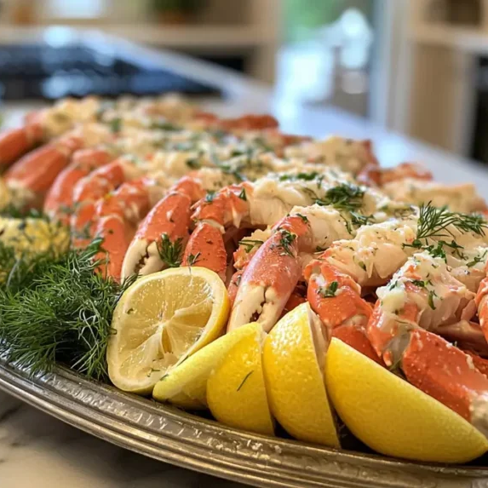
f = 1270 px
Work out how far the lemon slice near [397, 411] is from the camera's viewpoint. 58.1 centimeters
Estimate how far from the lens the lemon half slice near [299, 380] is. 59.9 centimeters
